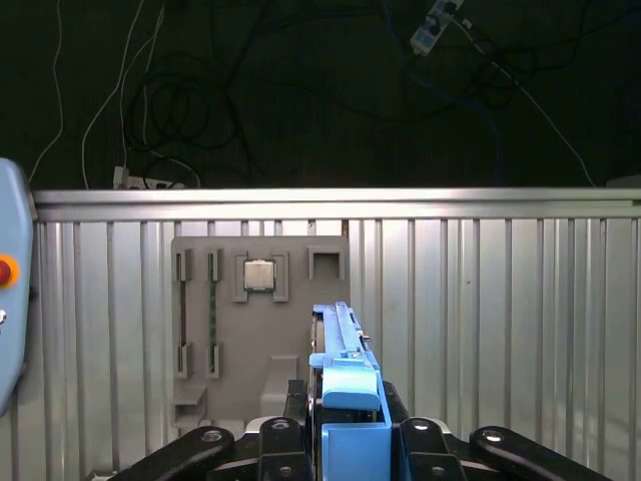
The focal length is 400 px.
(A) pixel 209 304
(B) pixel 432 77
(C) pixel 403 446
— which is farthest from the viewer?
(B) pixel 432 77

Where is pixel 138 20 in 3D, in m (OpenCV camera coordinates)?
(-0.600, -0.743, 1.292)

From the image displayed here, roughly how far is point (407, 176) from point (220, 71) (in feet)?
2.319

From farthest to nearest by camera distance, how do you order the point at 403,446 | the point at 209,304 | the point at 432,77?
the point at 432,77 → the point at 209,304 → the point at 403,446

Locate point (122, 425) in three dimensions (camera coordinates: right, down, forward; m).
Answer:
(-0.239, 0.217, 0.474)

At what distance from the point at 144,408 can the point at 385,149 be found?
3.527 ft

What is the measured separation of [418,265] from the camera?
47.9 centimetres

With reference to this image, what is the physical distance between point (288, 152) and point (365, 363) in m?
1.228

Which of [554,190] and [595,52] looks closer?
[554,190]

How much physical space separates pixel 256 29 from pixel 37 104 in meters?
0.769

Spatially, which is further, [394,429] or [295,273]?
[295,273]

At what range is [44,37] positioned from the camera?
1293mm

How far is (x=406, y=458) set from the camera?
0.099 meters

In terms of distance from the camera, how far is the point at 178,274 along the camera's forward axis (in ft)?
1.452

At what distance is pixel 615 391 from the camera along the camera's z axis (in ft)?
1.606

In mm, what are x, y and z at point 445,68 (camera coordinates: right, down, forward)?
(414, -589, 1308)

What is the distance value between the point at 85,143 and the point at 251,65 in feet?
2.001

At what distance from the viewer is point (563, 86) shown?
1319 mm

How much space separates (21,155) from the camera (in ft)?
4.277

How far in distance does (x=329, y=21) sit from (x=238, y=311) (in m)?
1.170

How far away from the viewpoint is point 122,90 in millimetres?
1299

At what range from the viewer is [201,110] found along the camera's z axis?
1.302m

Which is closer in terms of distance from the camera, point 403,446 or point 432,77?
point 403,446
